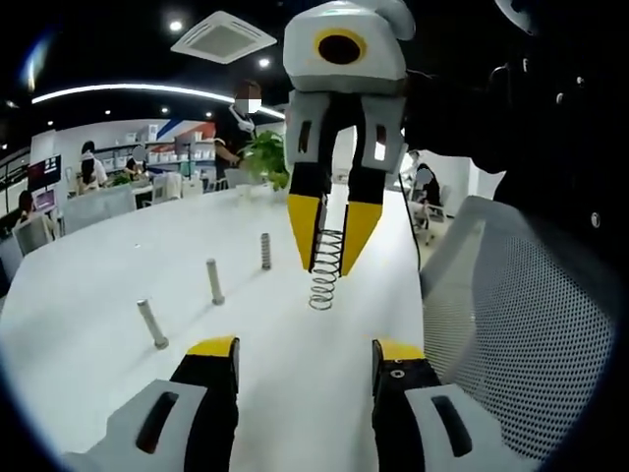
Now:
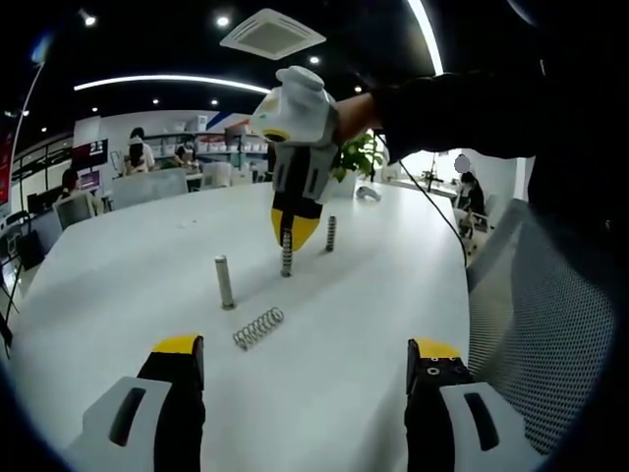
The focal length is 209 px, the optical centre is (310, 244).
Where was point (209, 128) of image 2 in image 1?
[160, 137]
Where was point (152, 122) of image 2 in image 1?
[104, 134]
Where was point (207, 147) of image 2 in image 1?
[158, 158]
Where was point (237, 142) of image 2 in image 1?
[186, 150]
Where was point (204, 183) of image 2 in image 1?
[155, 195]
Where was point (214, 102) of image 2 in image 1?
[165, 110]
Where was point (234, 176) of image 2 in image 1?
[184, 186]
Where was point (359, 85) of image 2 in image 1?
hidden
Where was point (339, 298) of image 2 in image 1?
[274, 326]
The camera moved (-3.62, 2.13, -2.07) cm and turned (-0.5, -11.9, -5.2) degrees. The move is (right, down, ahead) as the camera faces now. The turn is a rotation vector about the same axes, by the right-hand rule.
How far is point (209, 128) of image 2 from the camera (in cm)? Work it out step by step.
Match in image 1: (160, 137)
Lens distortion: too large to triangulate
Depth by eye ≈ 382.0 cm
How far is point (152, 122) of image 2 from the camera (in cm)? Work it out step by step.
Match in image 1: (104, 134)
Lens distortion: too large to triangulate
Depth by eye ≈ 292.3 cm
